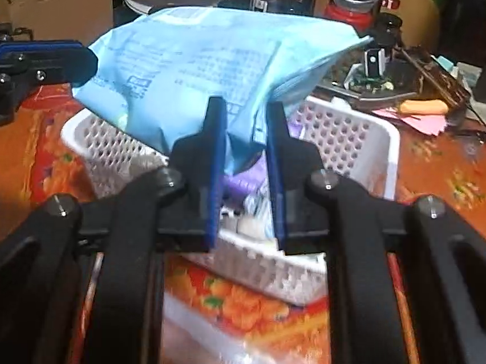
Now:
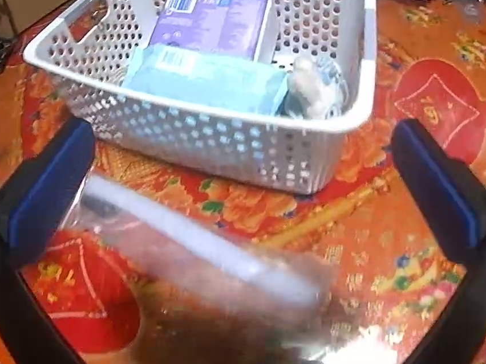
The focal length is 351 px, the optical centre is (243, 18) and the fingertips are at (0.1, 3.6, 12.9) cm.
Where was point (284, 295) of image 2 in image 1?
out of view
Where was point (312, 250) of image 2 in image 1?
[296, 350]
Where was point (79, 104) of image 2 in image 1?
[98, 181]
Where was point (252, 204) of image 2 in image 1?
[250, 305]
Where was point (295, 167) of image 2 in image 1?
[288, 285]
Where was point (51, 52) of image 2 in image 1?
[86, 133]
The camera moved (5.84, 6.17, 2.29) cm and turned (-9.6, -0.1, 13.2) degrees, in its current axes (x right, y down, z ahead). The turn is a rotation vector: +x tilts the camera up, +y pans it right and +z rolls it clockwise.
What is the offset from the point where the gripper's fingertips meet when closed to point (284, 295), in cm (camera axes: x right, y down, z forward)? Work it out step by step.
In image 1: out of view, so can't triangulate
Estimated depth ≈ 18.0 cm
Right of the camera ≈ 2.8 cm
Down from the camera ≈ 18.7 cm
Offset = (right, down, depth) − fingertips = (2.8, 18.7, 18.0) − (0.1, 3.6, 12.9) = (2.7, 15.1, 5.1) cm
Between the fingers? no
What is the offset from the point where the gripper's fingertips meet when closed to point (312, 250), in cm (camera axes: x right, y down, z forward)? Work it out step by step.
In image 1: (296, 350)
Lens distortion: too large to triangulate
Estimated depth ≈ 23.6 cm
Right of the camera ≈ 5.7 cm
Down from the camera ≈ 18.9 cm
Offset = (right, down, depth) − fingertips = (5.7, 18.9, 23.6) − (0.1, 3.6, 12.9) = (5.6, 15.3, 10.7) cm
Between the fingers? no
